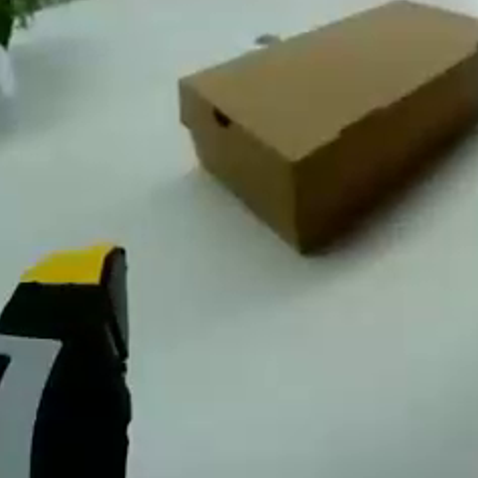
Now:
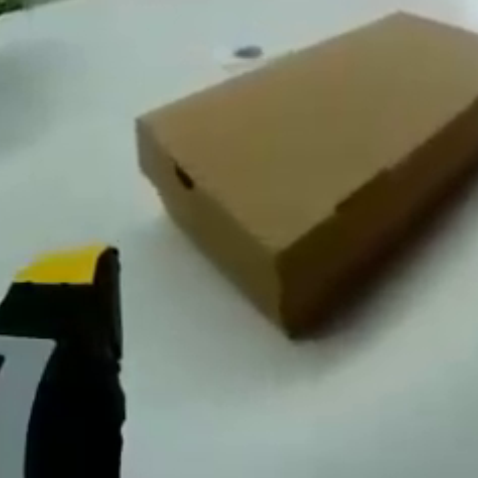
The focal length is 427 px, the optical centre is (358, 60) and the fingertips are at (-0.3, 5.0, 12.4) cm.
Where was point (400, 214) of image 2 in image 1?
[395, 153]
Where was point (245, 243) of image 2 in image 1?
[266, 161]
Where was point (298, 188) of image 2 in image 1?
[311, 120]
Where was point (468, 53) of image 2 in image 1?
[456, 29]
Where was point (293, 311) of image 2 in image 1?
[305, 225]
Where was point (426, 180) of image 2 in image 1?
[419, 126]
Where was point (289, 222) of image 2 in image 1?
[303, 143]
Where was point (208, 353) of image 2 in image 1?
[231, 271]
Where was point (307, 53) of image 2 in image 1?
[318, 32]
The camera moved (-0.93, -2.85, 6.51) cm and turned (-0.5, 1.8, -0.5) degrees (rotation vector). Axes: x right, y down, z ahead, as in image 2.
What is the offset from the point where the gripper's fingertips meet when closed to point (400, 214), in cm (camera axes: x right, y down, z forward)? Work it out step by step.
Match in image 1: (395, 153)
Lens distortion: too large to triangulate
Depth ≈ 25.5 cm
Right of the camera ≈ 2.6 cm
Down from the camera ≈ 9.7 cm
From the fingertips = (right, down, depth) − fingertips = (2.6, 9.7, 25.5) − (-0.3, 5.0, 12.4) = (2.9, 4.7, 13.1) cm
Between the fingers? no
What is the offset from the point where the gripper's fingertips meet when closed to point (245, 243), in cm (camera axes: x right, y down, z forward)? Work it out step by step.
Match in image 1: (266, 161)
Lens distortion: too large to triangulate
Depth ≈ 18.8 cm
Right of the camera ≈ -5.5 cm
Down from the camera ≈ 8.8 cm
From the fingertips = (right, down, depth) − fingertips = (-5.5, 8.8, 18.8) − (-0.3, 5.0, 12.4) = (-5.2, 3.8, 6.4) cm
Between the fingers? no
